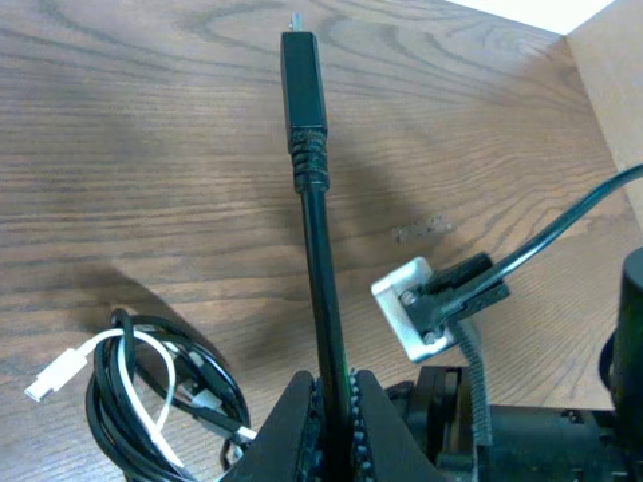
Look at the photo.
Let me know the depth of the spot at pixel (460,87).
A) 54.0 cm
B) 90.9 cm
A)

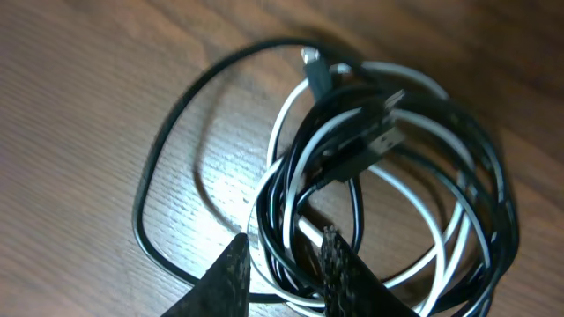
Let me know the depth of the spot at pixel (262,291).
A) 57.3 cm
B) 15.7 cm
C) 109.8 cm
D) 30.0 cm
B)

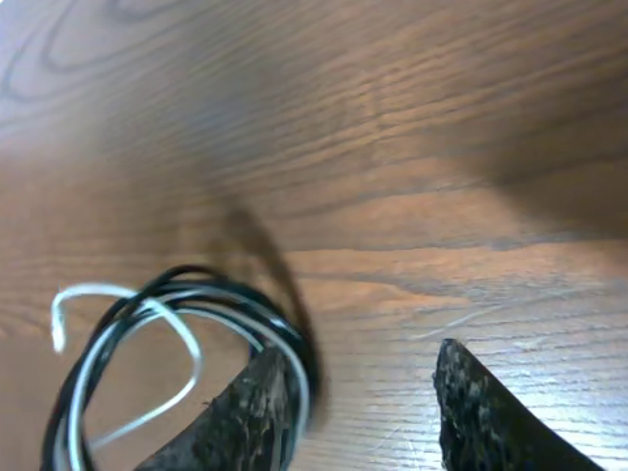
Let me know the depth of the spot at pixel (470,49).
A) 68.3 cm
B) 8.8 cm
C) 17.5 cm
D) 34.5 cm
C)

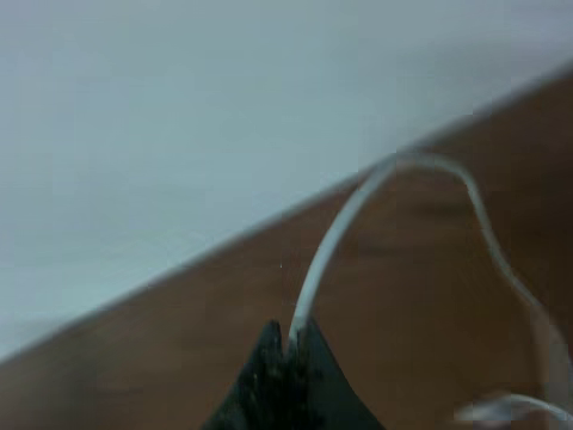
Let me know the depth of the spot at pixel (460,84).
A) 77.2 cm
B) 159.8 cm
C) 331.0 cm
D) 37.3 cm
D)

